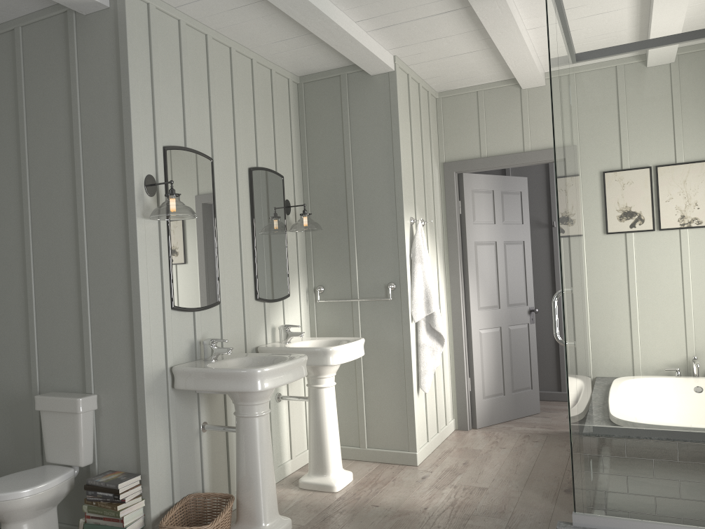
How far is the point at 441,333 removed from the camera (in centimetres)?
432

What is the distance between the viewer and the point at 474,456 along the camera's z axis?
14.4 ft

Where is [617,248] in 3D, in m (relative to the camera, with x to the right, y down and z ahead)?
(0.83, -0.05, 2.02)

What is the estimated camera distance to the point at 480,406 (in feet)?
16.9

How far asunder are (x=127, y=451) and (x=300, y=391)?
1558 mm

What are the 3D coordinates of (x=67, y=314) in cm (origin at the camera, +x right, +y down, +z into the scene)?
(-147, 26, 310)

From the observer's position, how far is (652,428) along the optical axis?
1981mm

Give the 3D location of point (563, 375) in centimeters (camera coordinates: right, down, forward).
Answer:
(201, 106, 606)

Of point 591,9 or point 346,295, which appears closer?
point 591,9

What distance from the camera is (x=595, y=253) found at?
2.04m

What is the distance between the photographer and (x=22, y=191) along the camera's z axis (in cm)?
322

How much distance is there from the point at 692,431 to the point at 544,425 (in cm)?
338

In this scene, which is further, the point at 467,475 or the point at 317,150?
the point at 317,150

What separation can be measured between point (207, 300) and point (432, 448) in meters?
2.11

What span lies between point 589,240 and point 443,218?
10.3 feet

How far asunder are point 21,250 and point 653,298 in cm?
300

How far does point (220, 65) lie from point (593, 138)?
236 cm

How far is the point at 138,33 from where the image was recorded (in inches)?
118

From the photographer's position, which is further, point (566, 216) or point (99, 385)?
point (99, 385)

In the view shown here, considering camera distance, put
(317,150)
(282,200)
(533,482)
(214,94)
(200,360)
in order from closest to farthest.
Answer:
(200,360) < (214,94) < (533,482) < (282,200) < (317,150)

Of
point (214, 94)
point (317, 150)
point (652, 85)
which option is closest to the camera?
point (652, 85)

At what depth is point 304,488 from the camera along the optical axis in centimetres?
380

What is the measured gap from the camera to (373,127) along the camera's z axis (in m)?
4.33
